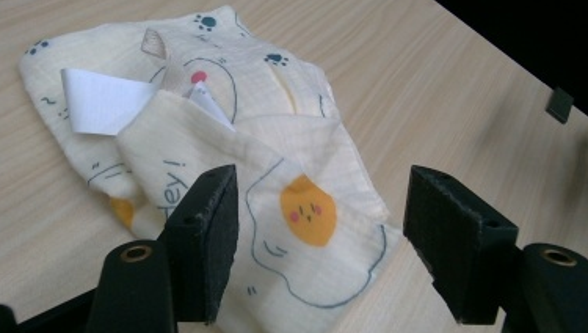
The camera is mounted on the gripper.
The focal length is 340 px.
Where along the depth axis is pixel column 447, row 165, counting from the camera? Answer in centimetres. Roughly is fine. ~25 centimetres
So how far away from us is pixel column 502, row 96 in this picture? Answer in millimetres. ~307 millimetres
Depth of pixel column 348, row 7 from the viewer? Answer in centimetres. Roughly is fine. ~30 centimetres
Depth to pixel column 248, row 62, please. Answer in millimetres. ~196 millimetres
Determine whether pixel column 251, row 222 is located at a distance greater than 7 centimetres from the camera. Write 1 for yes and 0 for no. 1
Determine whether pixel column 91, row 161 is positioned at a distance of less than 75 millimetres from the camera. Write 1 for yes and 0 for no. 0
